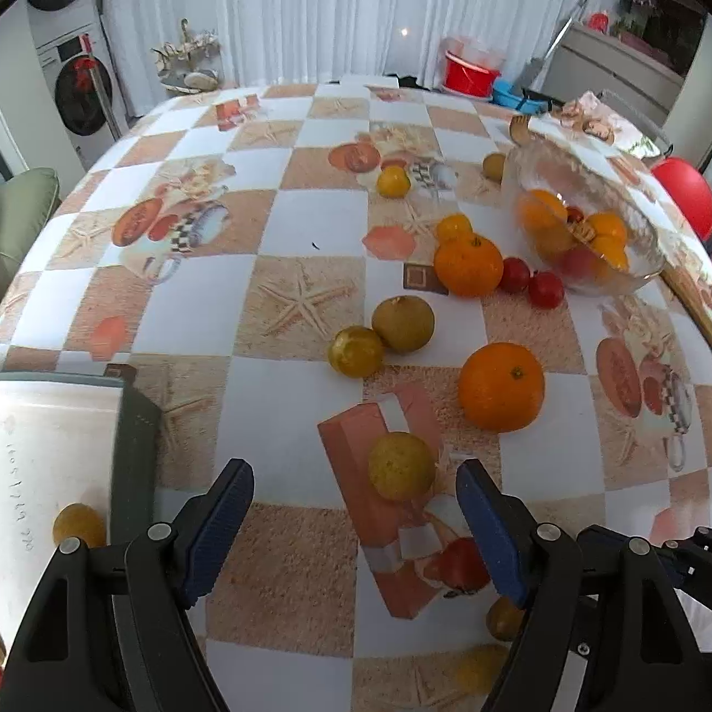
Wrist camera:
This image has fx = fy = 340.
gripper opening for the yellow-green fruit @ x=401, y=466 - 2.6 cm
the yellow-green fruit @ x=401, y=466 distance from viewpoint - 11.8 cm
